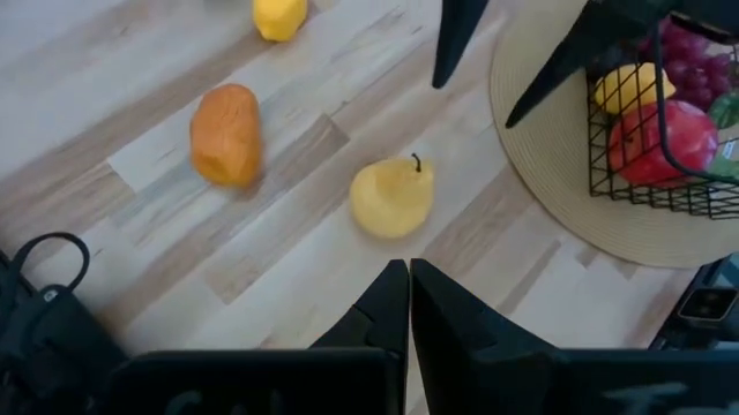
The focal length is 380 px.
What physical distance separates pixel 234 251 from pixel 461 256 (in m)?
0.22

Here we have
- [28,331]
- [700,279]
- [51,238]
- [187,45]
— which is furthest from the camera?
[700,279]

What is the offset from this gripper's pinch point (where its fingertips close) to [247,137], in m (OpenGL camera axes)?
(-0.118, 0.082, -0.210)

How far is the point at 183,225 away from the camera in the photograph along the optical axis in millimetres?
338

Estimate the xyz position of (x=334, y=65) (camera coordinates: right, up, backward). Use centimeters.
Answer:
(-4.2, 15.8, -40.2)

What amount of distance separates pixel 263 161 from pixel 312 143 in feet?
0.17

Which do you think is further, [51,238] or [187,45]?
[187,45]

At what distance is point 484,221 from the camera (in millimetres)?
386

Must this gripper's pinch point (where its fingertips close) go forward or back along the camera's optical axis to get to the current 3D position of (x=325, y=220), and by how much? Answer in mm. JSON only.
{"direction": "forward", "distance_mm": 250}

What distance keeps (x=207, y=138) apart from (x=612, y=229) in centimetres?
41.9

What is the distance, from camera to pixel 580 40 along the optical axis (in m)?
0.18

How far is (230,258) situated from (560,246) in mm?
332

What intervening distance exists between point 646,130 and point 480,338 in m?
0.36

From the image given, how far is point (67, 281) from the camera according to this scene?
1.025ft

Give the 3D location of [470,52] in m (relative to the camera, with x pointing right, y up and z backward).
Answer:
(0.114, 0.186, -0.436)

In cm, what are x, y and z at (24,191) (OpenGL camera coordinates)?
(-30.5, 1.7, -32.3)

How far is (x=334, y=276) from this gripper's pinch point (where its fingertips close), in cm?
24.7

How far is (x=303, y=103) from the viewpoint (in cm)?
38.5

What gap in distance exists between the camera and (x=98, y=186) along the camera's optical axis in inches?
13.16

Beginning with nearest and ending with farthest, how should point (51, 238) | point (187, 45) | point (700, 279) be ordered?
point (51, 238)
point (187, 45)
point (700, 279)

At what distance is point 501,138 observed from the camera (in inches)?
16.23

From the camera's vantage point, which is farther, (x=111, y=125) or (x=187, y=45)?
(x=187, y=45)

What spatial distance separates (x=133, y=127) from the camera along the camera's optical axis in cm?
35.2

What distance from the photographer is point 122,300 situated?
315mm

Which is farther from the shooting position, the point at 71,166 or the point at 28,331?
the point at 71,166

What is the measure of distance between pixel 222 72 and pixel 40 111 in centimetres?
16.5

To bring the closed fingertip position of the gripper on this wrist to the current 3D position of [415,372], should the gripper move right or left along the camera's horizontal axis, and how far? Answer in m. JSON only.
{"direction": "right", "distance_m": 0.028}
